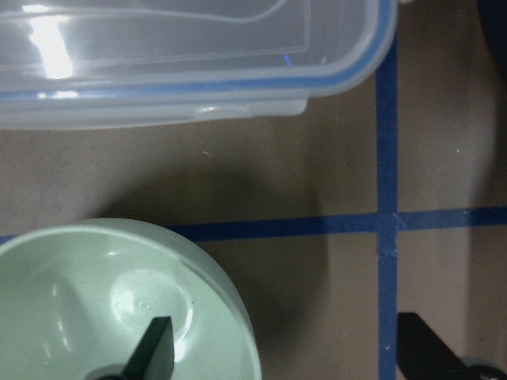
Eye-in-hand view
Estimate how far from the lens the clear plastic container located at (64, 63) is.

about 17.8 centimetres

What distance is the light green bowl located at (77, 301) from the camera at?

about 20.3 centimetres

